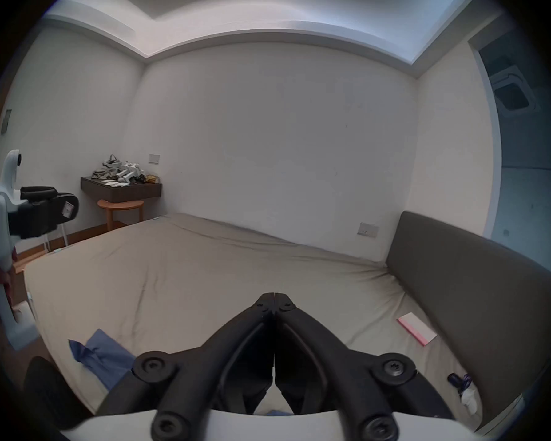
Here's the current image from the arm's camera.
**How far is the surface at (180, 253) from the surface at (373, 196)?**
approx 4.7 feet

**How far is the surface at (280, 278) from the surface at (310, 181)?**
approx 2.6 feet

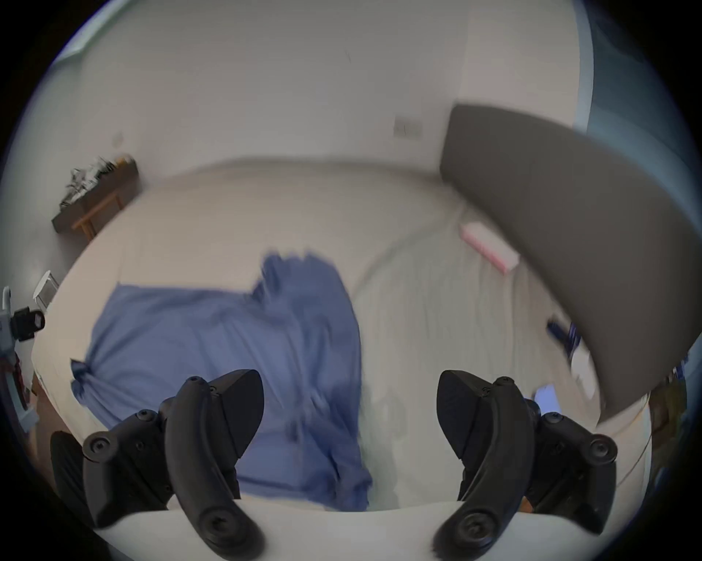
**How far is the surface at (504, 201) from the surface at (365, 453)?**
approx 3.0 feet

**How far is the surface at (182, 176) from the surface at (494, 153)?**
approx 5.9 feet

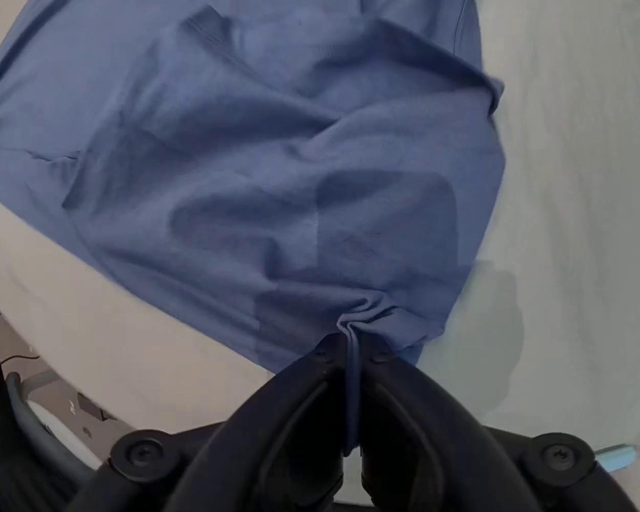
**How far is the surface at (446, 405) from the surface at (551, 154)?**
approx 0.5 feet

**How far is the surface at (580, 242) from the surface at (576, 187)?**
approx 0.1 feet

